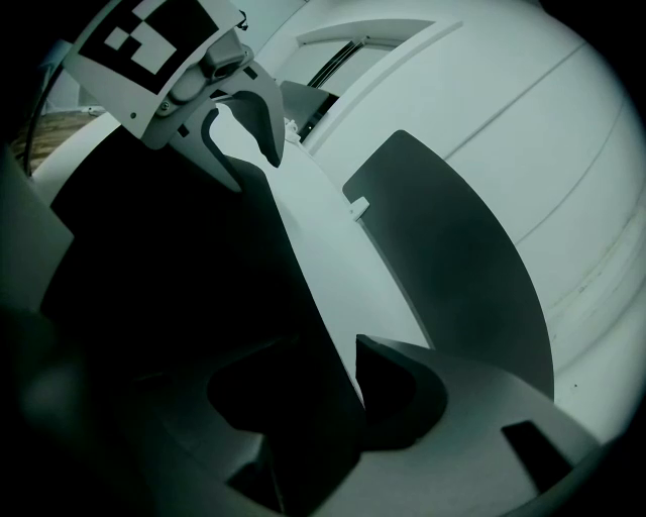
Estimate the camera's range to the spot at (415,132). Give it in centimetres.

39.2 cm, roughly.

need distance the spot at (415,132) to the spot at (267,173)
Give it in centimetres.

Around 52.1 cm, point to point.

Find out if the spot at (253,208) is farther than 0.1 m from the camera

yes

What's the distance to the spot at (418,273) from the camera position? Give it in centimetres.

Somewhere near 32.0 cm.

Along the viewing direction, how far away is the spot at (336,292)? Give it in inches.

Around 8.6 in.

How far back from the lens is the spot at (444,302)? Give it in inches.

Looks like 11.0 in.

